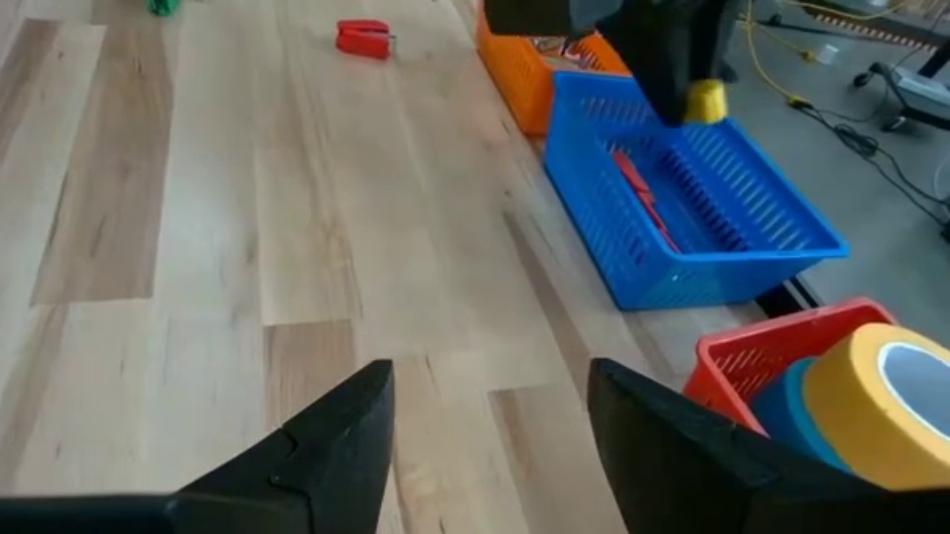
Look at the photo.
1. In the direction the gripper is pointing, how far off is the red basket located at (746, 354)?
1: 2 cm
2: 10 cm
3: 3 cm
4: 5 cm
2: 10 cm
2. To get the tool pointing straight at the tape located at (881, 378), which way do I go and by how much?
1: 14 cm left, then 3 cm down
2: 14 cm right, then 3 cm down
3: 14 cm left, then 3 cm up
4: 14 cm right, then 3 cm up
2: 14 cm right, then 3 cm down
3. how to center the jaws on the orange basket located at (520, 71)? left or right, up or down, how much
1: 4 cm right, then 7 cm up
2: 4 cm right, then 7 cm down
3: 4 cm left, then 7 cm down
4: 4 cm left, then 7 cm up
1: 4 cm right, then 7 cm up
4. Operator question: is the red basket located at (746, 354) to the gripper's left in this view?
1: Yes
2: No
2: No
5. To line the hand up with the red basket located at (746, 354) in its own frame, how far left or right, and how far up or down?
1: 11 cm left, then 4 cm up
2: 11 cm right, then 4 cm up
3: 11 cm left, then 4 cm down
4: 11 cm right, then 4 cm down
4: 11 cm right, then 4 cm down
